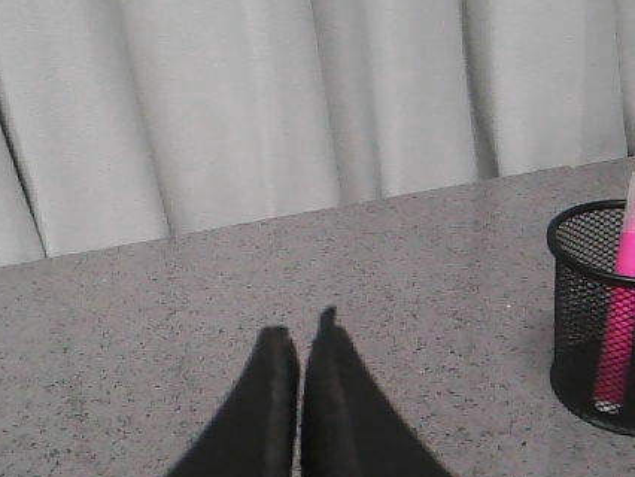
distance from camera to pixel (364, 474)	8 centimeters
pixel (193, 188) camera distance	67 centimeters
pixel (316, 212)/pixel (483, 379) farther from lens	pixel (316, 212)
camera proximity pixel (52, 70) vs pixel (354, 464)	pixel (354, 464)
